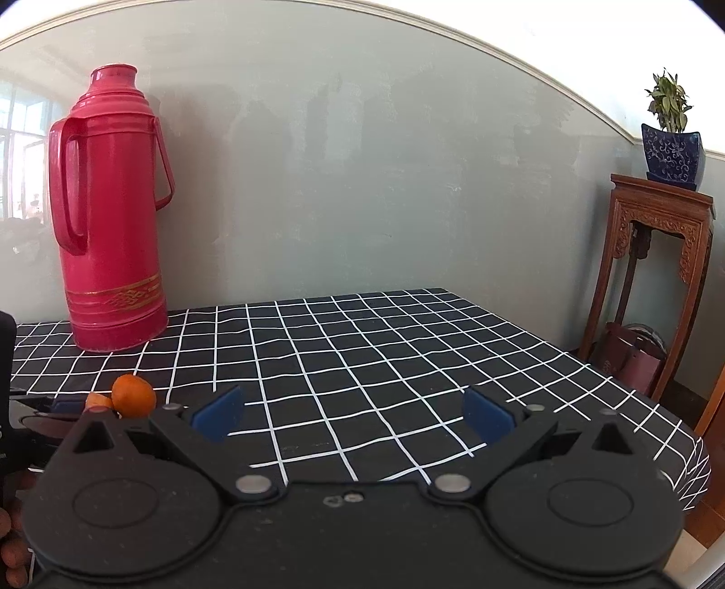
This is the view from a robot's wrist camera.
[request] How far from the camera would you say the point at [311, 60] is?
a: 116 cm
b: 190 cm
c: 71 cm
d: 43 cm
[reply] d
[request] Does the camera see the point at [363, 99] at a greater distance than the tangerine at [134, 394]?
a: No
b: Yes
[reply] b
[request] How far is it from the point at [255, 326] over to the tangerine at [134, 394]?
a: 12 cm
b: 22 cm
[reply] b
